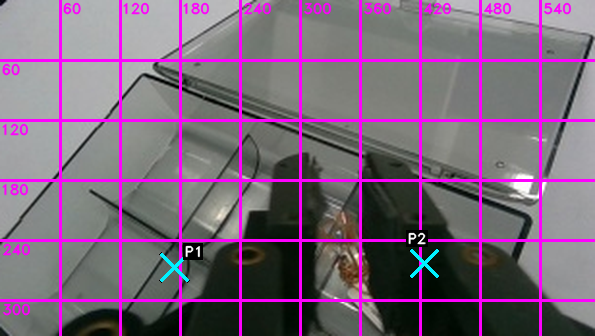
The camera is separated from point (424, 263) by 3.0 in.
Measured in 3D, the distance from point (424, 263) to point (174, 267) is 5.5 in.
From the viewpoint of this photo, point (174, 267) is 7.4 in away.
